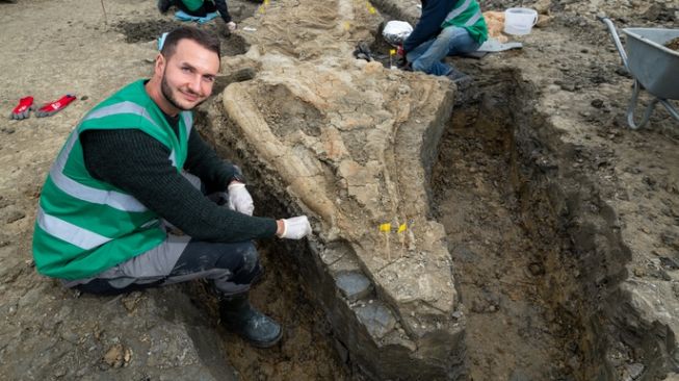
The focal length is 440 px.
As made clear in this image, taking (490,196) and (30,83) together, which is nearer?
(490,196)

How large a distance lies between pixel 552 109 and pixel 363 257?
238cm

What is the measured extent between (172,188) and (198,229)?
0.80 ft

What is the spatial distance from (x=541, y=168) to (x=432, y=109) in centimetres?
98

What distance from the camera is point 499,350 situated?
288cm

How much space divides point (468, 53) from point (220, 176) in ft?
10.8

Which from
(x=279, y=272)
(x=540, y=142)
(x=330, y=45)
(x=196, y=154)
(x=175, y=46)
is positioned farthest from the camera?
(x=330, y=45)

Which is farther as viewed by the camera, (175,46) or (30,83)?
(30,83)

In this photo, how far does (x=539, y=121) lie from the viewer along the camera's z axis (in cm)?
367

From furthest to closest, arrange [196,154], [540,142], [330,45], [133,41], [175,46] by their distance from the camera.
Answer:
[133,41] → [330,45] → [540,142] → [196,154] → [175,46]

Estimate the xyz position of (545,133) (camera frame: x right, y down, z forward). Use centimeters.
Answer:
(168, -46, 358)

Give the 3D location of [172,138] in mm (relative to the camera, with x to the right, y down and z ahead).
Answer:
(-782, -240, 2049)

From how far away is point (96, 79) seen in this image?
16.1 ft

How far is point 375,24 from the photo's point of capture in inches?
210

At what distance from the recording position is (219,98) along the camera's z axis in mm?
3594

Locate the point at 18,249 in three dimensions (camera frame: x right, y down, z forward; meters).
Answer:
(-1.95, 0.36, 2.66)

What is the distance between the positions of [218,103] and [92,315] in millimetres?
1926

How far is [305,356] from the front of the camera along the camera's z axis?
2.75 metres

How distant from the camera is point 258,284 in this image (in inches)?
121

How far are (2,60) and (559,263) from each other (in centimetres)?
651

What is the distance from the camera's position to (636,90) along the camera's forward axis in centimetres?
323

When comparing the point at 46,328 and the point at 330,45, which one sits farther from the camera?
the point at 330,45

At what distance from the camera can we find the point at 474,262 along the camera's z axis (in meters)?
3.42
